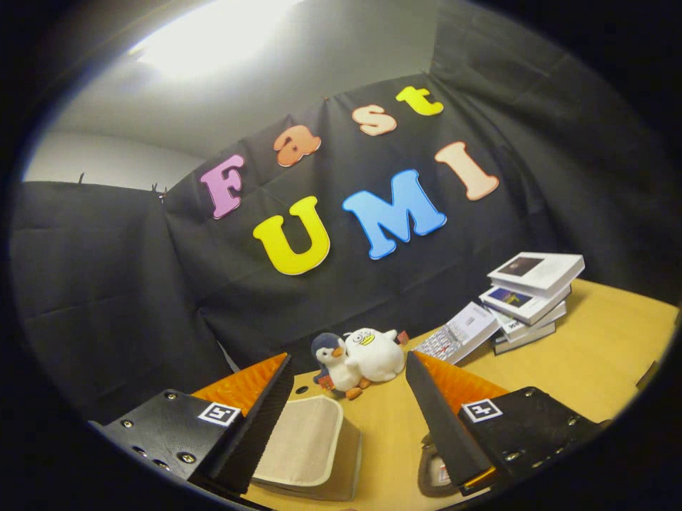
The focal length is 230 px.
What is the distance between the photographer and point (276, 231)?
0.985 meters

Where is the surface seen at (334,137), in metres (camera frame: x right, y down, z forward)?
(-0.035, -0.624, 0.944)

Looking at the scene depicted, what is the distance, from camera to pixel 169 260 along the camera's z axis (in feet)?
3.238

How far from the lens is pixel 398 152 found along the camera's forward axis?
0.884m

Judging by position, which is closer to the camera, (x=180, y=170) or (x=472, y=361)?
(x=472, y=361)

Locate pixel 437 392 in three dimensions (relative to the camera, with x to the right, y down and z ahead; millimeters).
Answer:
(46, 75, 86)

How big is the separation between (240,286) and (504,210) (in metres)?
1.227

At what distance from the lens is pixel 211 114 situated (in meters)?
1.872

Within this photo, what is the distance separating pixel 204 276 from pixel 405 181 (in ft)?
3.499

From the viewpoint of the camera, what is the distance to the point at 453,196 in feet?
2.765

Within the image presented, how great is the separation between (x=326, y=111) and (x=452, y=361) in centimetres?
126.8

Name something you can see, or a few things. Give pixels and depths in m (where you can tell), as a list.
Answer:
- blue-and-white penguin (332, 362): 0.583 m
- beige fabric-sided storage box (307, 447)
- white round bird (377, 353): 0.572 m
- pale wooden table (599, 362)

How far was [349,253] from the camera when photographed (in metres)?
0.936

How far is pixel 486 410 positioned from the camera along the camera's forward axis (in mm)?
57

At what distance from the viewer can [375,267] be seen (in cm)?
91.6

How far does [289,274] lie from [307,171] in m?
0.528

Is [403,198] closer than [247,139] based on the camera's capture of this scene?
Yes

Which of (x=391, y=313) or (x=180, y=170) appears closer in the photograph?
(x=391, y=313)
